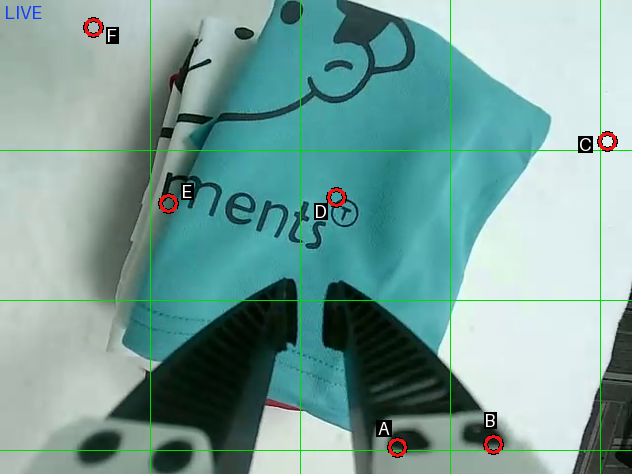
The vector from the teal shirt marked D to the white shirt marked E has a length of 0.071 metres.
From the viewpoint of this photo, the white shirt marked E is 0.187 metres away.
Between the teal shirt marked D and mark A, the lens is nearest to mark A.
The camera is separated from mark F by 0.212 metres.
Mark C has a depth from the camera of 0.320 metres.
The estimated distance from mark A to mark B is 0.016 metres.
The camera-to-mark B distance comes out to 0.074 metres.
